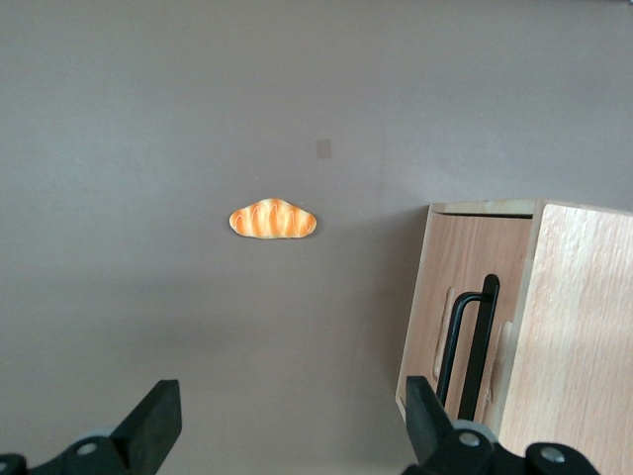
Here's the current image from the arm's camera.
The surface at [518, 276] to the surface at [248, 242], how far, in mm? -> 419 millimetres
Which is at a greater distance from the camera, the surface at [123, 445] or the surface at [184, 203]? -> the surface at [184, 203]
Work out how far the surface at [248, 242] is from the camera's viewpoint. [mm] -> 634 millimetres
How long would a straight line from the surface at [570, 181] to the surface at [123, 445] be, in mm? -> 719 millimetres
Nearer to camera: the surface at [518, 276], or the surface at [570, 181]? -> the surface at [518, 276]
